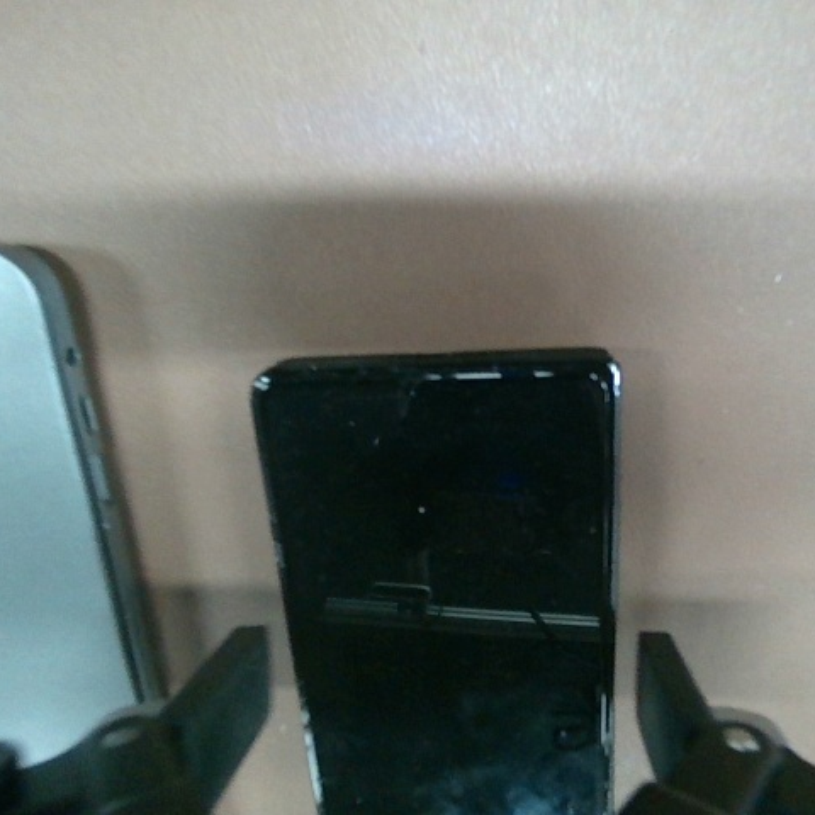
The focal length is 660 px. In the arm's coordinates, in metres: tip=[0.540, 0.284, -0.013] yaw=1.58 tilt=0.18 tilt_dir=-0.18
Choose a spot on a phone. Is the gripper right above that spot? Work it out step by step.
Phone: at (440, 488)
Going straight down, the gripper lands at: (460, 649)
Gap right in the image ≈ -0.001 m
Gap up in the image ≈ 0.052 m
Image right, in the arm's axes = (cos(yaw), sin(yaw)) = (cos(1.58), sin(1.58)) = (-0.009, 1.000)
Image up, in the arm's axes = (-sin(yaw), cos(yaw)) = (-1.000, -0.009)
Move = gap right × image right + gap up × image up = -0.001 × (-0.009, 1.000) + 0.052 × (-1.000, -0.009) = (-0.052, -0.001) m
Goal = tip + move = (0.540, 0.284) + (-0.052, -0.001) = (0.488, 0.283) m
Distance to move = √((-0.052)² + (-0.001)²) = 0.052 m
Lined up (within 0.02 m)? 0.052 ≥ 0.02, so no
